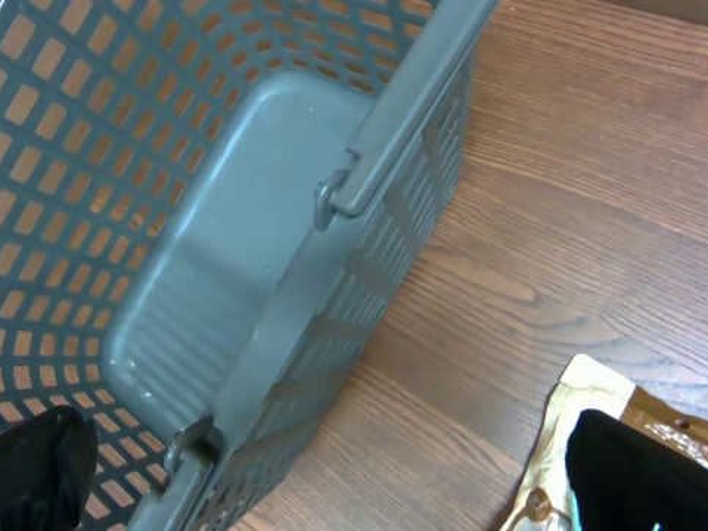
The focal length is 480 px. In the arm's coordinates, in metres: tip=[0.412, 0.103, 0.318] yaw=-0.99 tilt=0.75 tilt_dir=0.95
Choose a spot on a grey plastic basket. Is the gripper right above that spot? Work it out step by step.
Grey plastic basket: at (151, 177)
Going straight down, the gripper lands at: (439, 395)
Gap right in the picture: about -0.240 m
Gap up in the picture: about 0.188 m
Picture right, in the arm's axes = (cos(yaw), sin(yaw)) = (cos(-0.99), sin(-0.99)) = (0.549, -0.836)
Picture up, in the arm's axes = (-sin(yaw), cos(yaw)) = (0.836, 0.549)
Move = gap right * picture right + gap up * picture up = -0.240 * (0.549, -0.836) + 0.188 * (0.836, 0.549) = (0.025, 0.304) m
Target = tip + move = (0.412, 0.103) + (0.025, 0.304) = (0.437, 0.407) m
Distance to move = sqrt(0.025^2 + 0.304^2) = 0.305 m
Lined up (within 0.02 m)? 0.305 >= 0.02, so no
